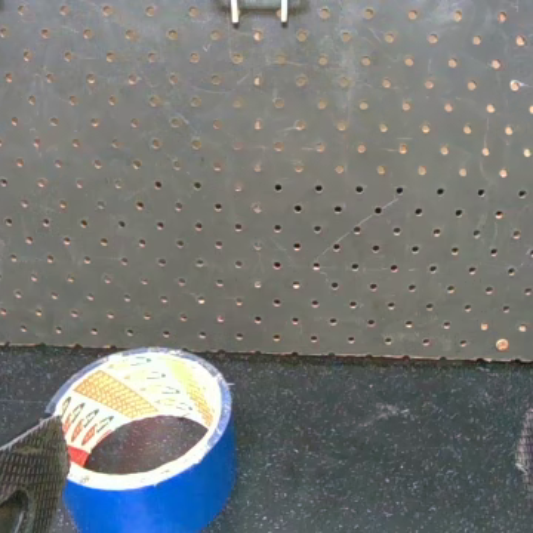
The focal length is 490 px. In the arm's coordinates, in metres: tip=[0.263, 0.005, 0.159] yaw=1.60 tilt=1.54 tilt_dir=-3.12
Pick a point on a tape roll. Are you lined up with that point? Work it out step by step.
Tape roll: at (142, 404)
Where the gripper would land if it went straight down: below the picture
Error right in the picture ≈ -0.088 m
Error up in the picture ≈ 0.133 m
Picture right, in the arm's axes = (cos(yaw), sin(yaw)) = (cos(1.60), sin(1.60)) = (-0.029, 1.000)
Picture up, in the arm's axes = (-sin(yaw), cos(yaw)) = (-1.000, -0.029)
Move = error right * picture right + error up * picture up = -0.088 * (-0.029, 1.000) + 0.133 * (-1.000, -0.029) = (-0.130, -0.092) m
Goal = tip + move = (0.263, 0.005) + (-0.130, -0.092) = (0.133, -0.087) m
Length of the move = sqrt((-0.130)^2 + (-0.092)^2) = 0.159 m
Lined up (within 0.02 m)? 0.159 >= 0.02, so no
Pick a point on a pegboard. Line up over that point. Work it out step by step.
Pegboard: at (425, 178)
Where the gripper would land if it went straight down: below the picture
Error right in the picture ≈ 0.078 m
Error up in the picture ≈ 0.217 m
Picture right, in the arm's axes = (cos(yaw), sin(yaw)) = (cos(1.60), sin(1.60)) = (-0.029, 1.000)
Picture up, in the arm's axes = (-sin(yaw), cos(yaw)) = (-1.000, -0.029)
Move = error right * picture right + error up * picture up = 0.078 * (-0.029, 1.000) + 0.217 * (-1.000, -0.029) = (-0.219, 0.072) m
Goal = tip + move = (0.263, 0.005) + (-0.219, 0.072) = (0.044, 0.077) m
Length of the move = sqrt((-0.219)^2 + 0.072^2) = 0.231 m
Lined up before moving (within 0.02 m)? 0.231 >= 0.02, so no
